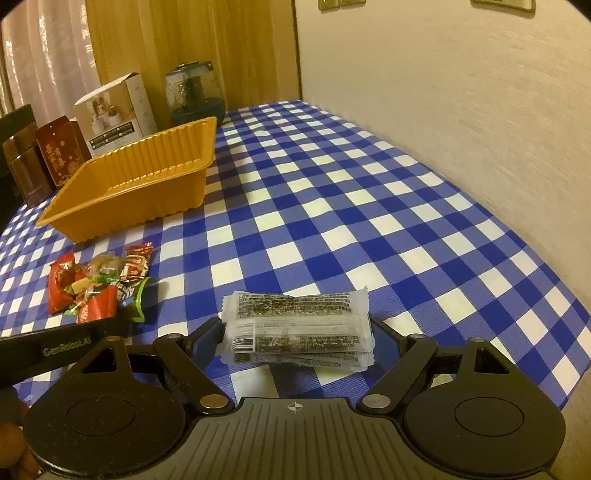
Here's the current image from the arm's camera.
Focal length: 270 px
Nearer to camera: the spot at 479,354, or the spot at 78,316?
A) the spot at 78,316 B) the spot at 479,354
B
Am I right that the spot at 403,325 is closer to the camera than the wall at pixel 461,110, or not?
A) No B) Yes
B
Any idea how far the spot at 245,25 is from the wall at pixel 461,110?
A) 56.0 centimetres B) 119.6 centimetres
A
the spot at 245,25 vs the spot at 496,278, which is further away
A) the spot at 245,25 B) the spot at 496,278
A
